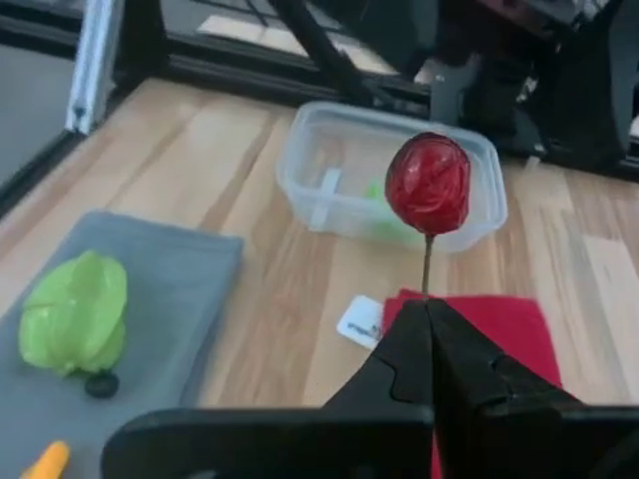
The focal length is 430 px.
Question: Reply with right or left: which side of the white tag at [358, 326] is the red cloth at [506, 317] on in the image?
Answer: right

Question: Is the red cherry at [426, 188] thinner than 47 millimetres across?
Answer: yep

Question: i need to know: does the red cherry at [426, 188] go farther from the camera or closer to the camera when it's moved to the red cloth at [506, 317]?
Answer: farther

